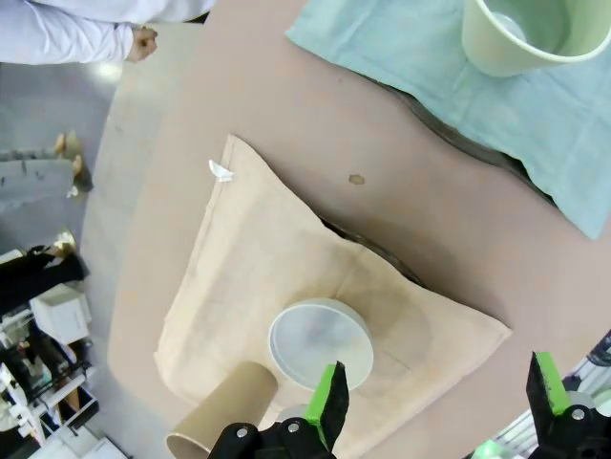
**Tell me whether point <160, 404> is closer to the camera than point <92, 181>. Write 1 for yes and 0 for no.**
1

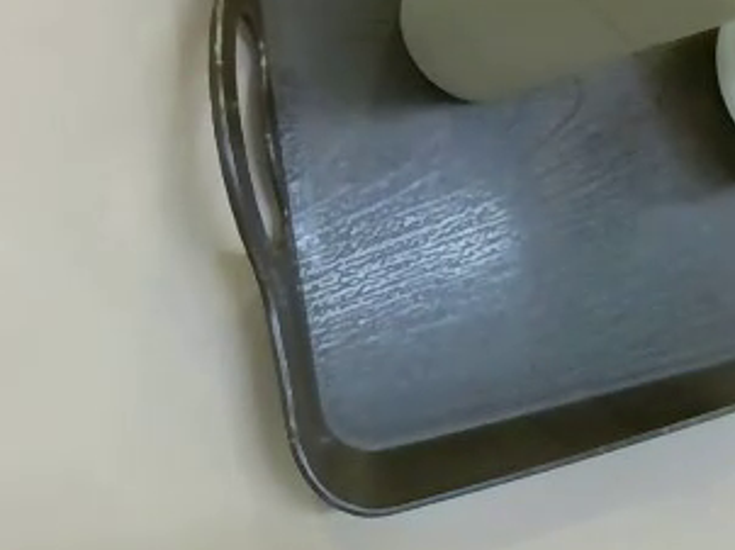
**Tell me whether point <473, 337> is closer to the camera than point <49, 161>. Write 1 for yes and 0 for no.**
0

